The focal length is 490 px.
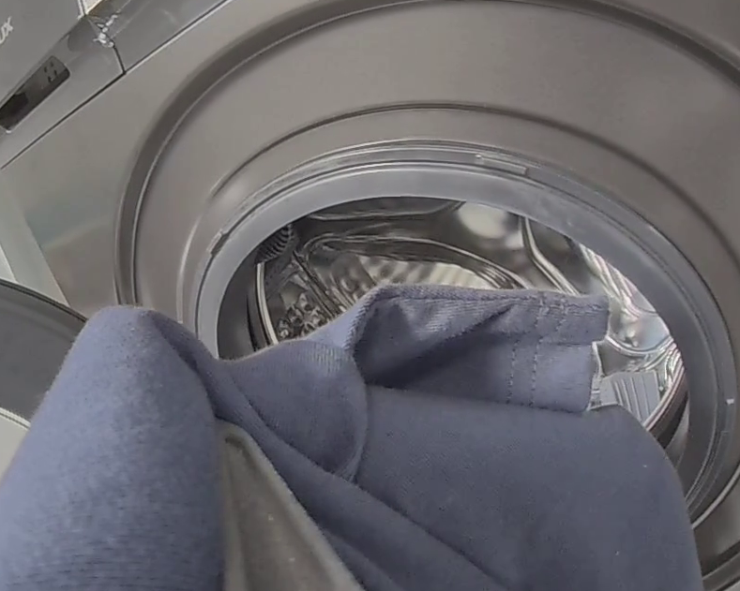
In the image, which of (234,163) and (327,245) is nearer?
(234,163)

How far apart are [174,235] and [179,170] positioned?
0.163 ft

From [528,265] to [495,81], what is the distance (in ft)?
1.180

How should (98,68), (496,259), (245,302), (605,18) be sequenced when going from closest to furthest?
(605,18) → (98,68) → (245,302) → (496,259)

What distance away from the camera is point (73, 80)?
242 millimetres

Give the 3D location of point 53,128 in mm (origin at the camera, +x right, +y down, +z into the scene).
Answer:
(-212, -110, 273)

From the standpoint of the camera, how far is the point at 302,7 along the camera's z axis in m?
0.184

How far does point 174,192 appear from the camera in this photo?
27.9 centimetres

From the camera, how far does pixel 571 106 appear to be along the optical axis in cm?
18.7

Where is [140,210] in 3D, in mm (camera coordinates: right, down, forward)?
(-149, -53, 296)

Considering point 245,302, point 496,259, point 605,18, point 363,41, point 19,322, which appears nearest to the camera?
point 605,18

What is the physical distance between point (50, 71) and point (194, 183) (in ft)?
0.412

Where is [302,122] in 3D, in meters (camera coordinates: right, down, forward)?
(-0.030, -0.083, 0.228)

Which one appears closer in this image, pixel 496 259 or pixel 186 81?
pixel 186 81

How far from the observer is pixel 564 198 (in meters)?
0.203

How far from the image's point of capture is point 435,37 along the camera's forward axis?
0.184 metres

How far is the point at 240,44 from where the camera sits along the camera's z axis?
20.2 centimetres

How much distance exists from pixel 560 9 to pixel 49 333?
1.127 ft

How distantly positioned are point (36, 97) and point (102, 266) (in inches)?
5.55

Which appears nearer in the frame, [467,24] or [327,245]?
[467,24]

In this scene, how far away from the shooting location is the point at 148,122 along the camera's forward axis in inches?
9.60

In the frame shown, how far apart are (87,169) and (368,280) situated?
1.295 feet

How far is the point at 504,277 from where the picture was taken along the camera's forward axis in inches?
21.43
